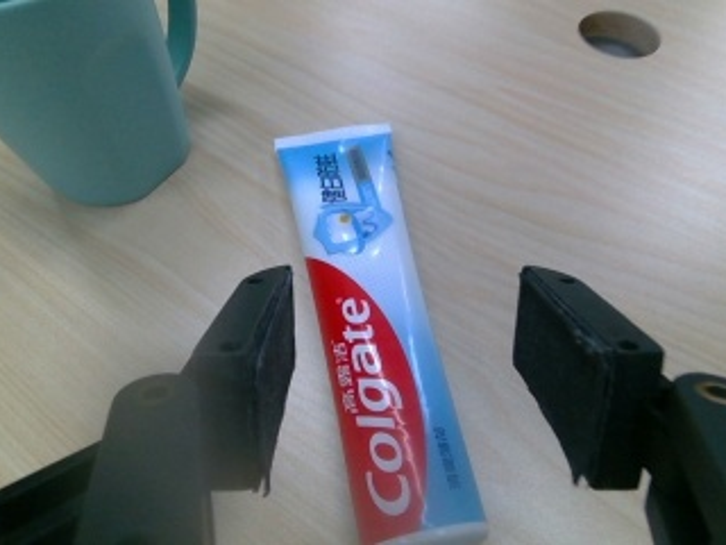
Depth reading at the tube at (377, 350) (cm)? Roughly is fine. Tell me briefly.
The tube at (377, 350) sits about 16 centimeters away.

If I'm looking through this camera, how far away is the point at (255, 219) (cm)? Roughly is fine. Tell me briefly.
I'd say 23 centimeters.

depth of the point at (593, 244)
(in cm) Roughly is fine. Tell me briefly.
Its depth is about 22 centimeters.

